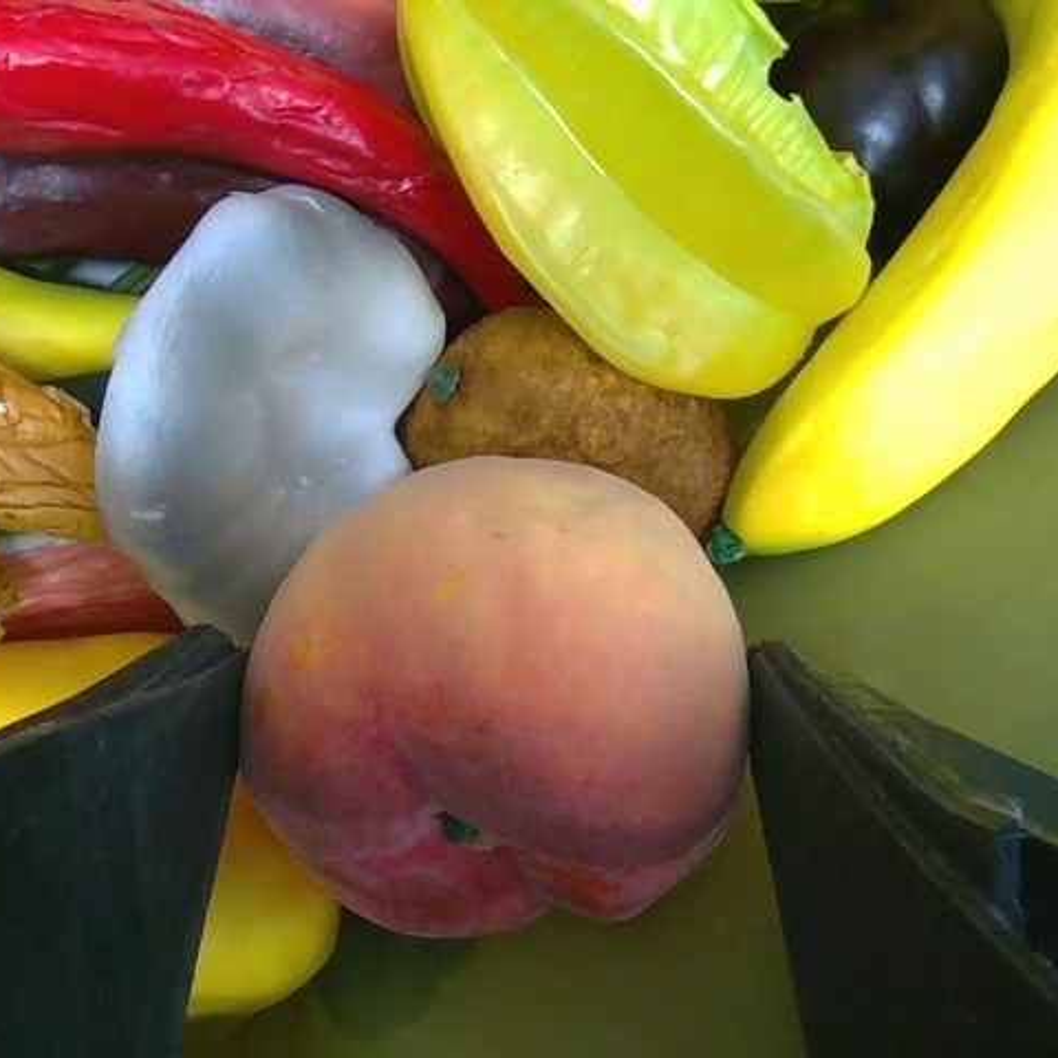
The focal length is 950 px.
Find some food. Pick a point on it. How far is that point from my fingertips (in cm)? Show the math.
Where the fingertips would meet: at (495, 642), depth ≈ 14.9 cm
Food: at (494, 737), depth ≈ 11.2 cm
Forward = object depth - fingertip depth = 11.2 - 14.9 = -3.7 cm
Right of the fingertips ≈ 0.1 cm
Down from the fingertips ≈ 0.7 cm
Distance = √(forward² + right² + down²) = √((-3.7)² + 0.1² + 0.7²) = 3.8 cm
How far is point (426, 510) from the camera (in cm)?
12.5
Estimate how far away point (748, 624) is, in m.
0.187
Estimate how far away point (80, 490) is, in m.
0.144
